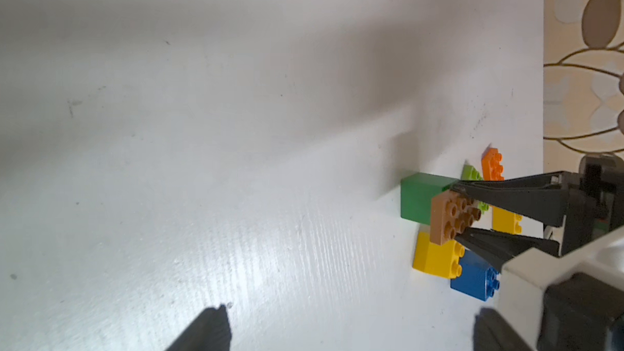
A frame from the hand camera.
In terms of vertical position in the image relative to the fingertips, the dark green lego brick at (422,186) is further up.
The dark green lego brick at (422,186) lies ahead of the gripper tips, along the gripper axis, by 169 mm.
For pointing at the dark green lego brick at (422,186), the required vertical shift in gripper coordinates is down.
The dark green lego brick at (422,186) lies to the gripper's right.
